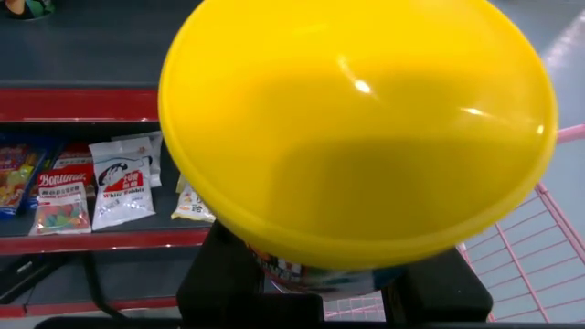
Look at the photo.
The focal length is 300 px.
What distance separates point x=93, y=240 from the camera? Use a full sentence.
Answer: In this image, the depth of point x=93, y=240 is roughly 699 millimeters.
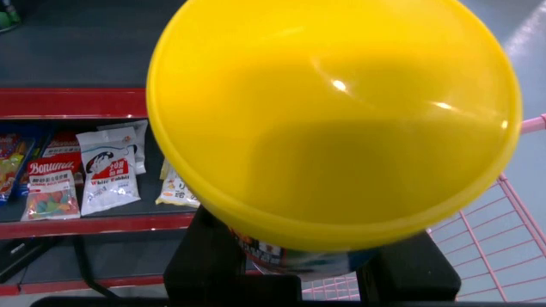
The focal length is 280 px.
What distance separates point x=109, y=150 from the camera? Use a full sentence.
Answer: In this image, the depth of point x=109, y=150 is roughly 735 millimeters.
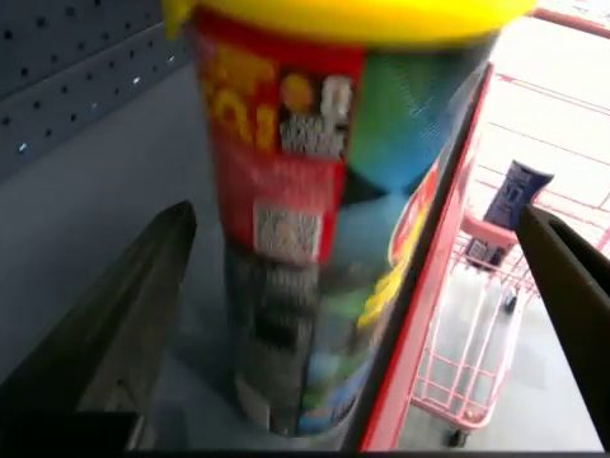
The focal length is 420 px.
What distance separates point x=23, y=102 from the camera? Use a full sentence.
Answer: In this image, the depth of point x=23, y=102 is roughly 299 millimeters.
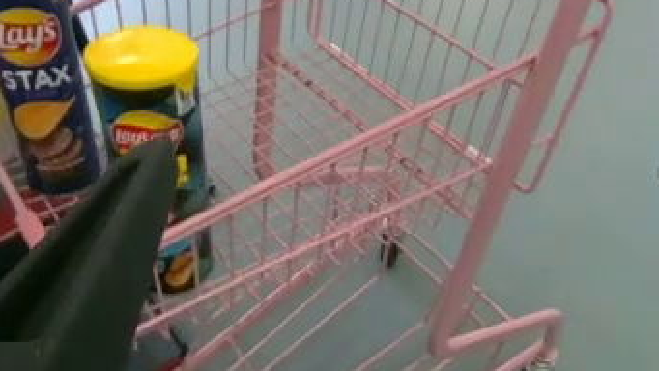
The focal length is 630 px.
What distance separates point x=277, y=358 from the camera? Use a full sentence.
Answer: In this image, the depth of point x=277, y=358 is roughly 1102 millimeters.
